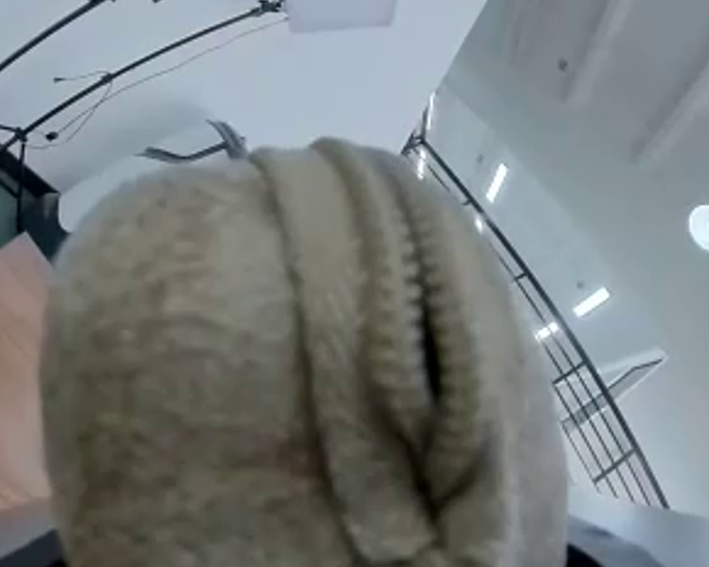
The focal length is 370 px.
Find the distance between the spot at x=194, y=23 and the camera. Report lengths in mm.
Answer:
about 1191 mm
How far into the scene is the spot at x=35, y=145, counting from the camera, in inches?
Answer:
about 46.9 in
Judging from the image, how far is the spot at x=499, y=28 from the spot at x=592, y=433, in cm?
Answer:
about 616.4 cm
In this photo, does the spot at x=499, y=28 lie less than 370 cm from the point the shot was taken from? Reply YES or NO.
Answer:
NO
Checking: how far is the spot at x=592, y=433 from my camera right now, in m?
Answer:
about 3.815 m
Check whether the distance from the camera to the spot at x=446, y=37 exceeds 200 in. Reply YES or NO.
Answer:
NO
